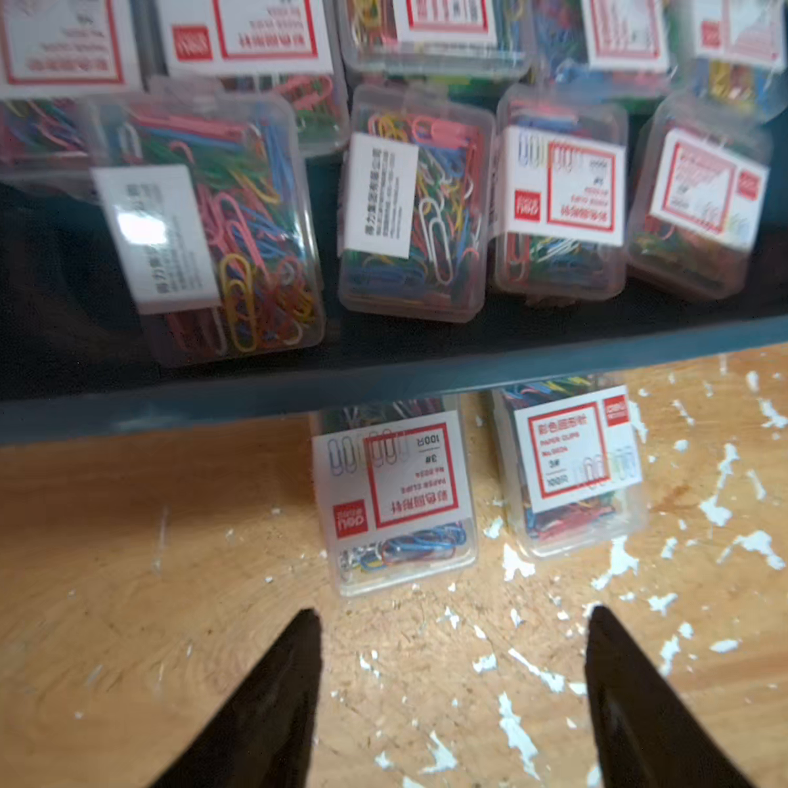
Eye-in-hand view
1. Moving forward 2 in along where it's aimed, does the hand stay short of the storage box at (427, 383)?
no
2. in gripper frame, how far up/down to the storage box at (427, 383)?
up 1.6 in
